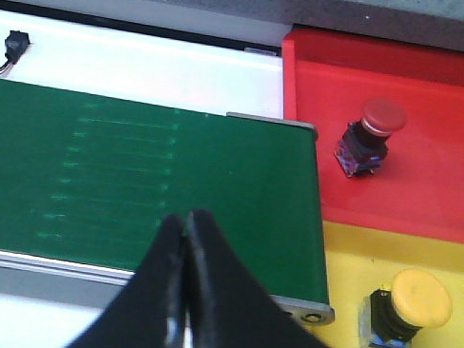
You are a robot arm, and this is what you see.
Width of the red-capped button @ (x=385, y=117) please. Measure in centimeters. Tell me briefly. A gripper closing on the red-capped button @ (x=385, y=117) needs an opening of about 3.5 cm.
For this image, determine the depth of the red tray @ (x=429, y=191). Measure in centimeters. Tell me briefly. The distance between the lens and the red tray @ (x=429, y=191) is 43.5 cm.
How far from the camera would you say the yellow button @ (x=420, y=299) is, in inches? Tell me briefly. Looking through the camera, the yellow button @ (x=420, y=299) is about 11.5 in away.
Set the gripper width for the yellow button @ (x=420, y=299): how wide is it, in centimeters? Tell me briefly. The width across the yellow button @ (x=420, y=299) works out to 3.6 cm.
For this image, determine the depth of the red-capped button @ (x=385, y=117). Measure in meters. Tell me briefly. The range from the camera to the red-capped button @ (x=385, y=117) is 0.391 m.
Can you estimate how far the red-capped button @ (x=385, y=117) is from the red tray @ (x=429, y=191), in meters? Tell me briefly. Going straight from the red tray @ (x=429, y=191) to the red-capped button @ (x=385, y=117) covers 0.100 m.
